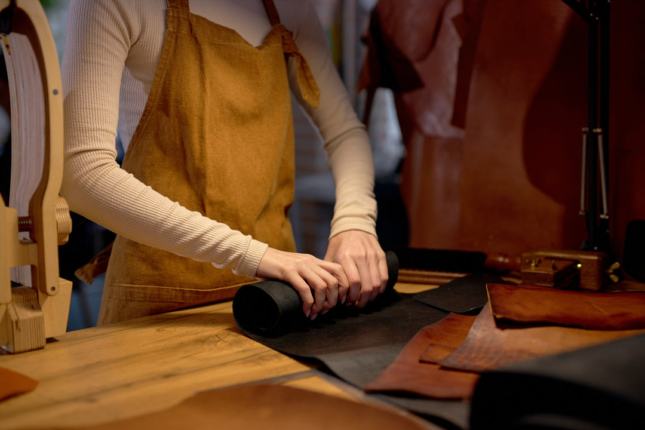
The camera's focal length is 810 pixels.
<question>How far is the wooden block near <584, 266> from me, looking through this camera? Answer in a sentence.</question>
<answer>I'd estimate 1.68 metres.</answer>
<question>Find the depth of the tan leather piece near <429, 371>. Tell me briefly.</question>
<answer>Around 1.23 metres.</answer>
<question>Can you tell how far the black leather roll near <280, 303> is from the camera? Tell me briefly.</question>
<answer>Depth: 1.39 metres.</answer>
